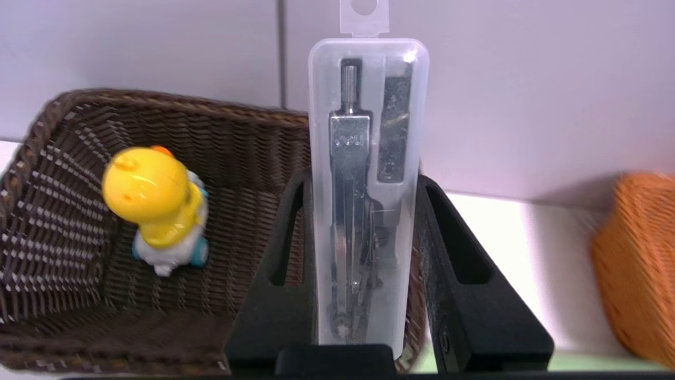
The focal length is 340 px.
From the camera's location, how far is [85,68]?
10.36 inches

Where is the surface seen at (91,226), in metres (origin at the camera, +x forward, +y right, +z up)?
(0.286, -0.209, -0.029)

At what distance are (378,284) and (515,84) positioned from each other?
0.623 feet

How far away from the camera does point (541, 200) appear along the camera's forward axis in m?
0.397

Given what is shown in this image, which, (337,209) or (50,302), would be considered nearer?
(337,209)

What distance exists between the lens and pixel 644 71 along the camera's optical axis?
0.229m

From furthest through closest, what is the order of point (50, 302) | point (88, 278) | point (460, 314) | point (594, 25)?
point (88, 278) > point (50, 302) > point (594, 25) > point (460, 314)

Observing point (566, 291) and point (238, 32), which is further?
point (566, 291)

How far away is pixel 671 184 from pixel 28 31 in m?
0.563

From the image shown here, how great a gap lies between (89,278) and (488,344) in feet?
1.057

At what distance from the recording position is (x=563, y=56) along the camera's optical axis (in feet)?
0.733

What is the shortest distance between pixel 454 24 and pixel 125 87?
10.21 inches

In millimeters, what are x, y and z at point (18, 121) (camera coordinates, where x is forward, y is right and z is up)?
(331, -314, 70)

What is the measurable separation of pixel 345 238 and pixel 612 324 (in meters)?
0.360

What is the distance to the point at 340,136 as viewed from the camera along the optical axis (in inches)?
4.95

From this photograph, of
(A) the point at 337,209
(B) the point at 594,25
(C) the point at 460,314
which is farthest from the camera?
(B) the point at 594,25

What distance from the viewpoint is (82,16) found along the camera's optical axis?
221 mm

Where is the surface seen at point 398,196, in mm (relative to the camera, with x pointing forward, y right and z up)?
(136, 25, -2)

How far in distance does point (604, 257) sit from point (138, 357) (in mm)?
431

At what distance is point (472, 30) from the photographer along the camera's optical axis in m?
0.212

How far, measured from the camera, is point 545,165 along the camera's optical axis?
0.336 meters

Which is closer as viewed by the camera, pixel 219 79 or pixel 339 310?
pixel 339 310

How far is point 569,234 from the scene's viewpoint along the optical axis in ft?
1.280
